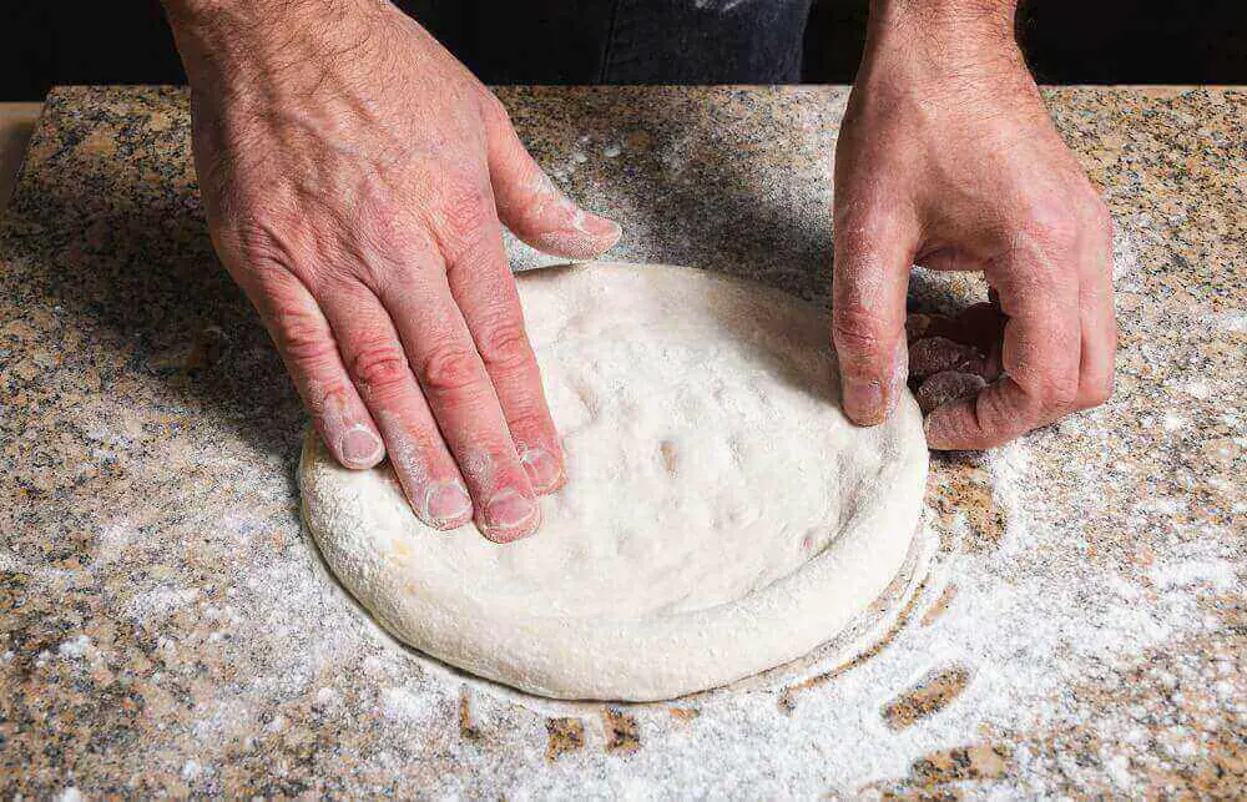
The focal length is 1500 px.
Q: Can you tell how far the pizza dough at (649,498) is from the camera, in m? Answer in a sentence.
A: The z-distance from the camera to the pizza dough at (649,498) is 0.579 m.
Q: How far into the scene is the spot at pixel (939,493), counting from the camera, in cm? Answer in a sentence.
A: The depth of the spot at pixel (939,493) is 61.1 cm.
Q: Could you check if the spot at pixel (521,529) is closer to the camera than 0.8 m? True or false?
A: True
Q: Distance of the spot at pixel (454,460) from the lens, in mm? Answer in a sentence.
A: The range from the camera to the spot at pixel (454,460) is 573 mm.
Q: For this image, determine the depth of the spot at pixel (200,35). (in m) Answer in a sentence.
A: The distance from the camera to the spot at pixel (200,35) is 0.597 m.
